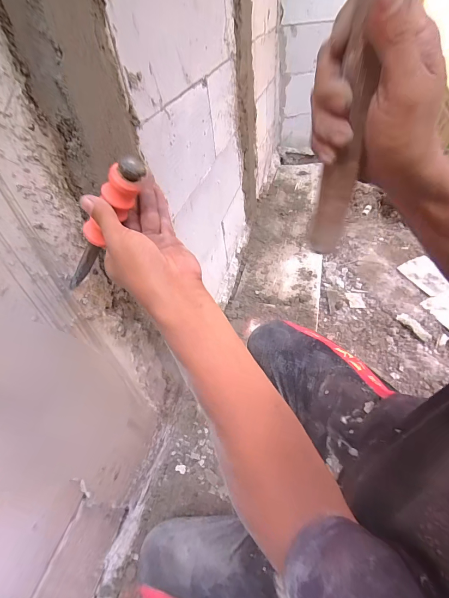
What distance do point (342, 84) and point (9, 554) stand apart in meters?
0.587

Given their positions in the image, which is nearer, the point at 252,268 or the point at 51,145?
the point at 51,145

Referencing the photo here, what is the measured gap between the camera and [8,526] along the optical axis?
1.200 feet

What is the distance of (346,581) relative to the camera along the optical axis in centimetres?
18.6

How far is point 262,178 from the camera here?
5.276ft

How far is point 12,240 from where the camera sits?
1.043 ft

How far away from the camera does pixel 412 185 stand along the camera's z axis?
0.246 m

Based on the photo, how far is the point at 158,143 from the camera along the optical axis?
23.64 inches

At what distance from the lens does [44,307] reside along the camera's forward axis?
366 millimetres

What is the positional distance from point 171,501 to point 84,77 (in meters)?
0.761

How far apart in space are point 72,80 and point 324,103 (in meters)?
0.298

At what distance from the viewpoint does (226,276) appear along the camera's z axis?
1149mm

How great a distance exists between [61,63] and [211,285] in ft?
2.338

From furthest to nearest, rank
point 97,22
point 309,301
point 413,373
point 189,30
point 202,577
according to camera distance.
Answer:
point 309,301 > point 413,373 > point 189,30 > point 202,577 > point 97,22

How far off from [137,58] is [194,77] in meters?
0.253

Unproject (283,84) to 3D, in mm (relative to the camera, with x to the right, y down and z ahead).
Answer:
(324, -1176, 1703)

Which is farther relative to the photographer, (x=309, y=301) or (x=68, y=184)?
(x=309, y=301)

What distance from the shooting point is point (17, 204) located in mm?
319

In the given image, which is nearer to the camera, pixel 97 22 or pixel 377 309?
pixel 97 22

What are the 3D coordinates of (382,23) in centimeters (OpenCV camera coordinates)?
(9.3, -16.1, 18.2)

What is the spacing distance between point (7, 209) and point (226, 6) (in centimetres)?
99.3

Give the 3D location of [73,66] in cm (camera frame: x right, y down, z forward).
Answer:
(-17.2, -26.5, 35.4)

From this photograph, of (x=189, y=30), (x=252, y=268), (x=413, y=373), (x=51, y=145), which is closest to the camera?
(x=51, y=145)
